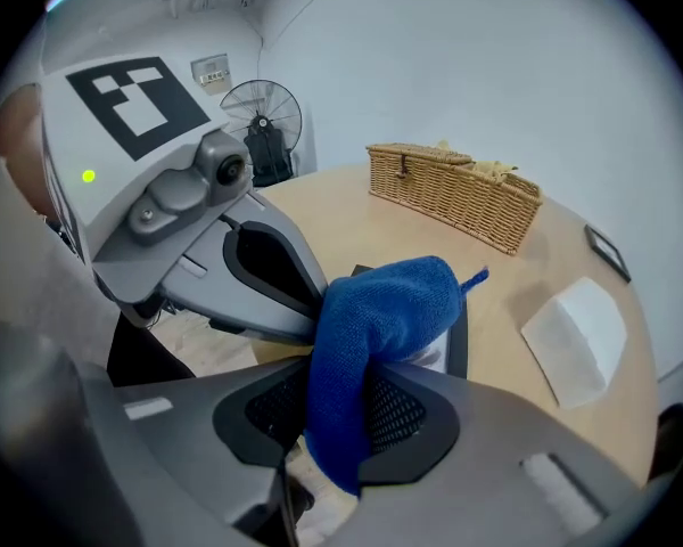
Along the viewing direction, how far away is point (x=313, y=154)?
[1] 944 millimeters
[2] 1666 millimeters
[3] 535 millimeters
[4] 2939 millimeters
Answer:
2
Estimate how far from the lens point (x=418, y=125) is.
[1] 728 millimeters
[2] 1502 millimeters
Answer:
1
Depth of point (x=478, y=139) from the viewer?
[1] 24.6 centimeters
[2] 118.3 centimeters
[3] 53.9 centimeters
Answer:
3
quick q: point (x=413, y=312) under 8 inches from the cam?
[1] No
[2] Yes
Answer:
2
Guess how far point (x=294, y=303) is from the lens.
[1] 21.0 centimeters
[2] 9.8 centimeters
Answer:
2
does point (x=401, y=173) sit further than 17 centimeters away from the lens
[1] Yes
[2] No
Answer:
1
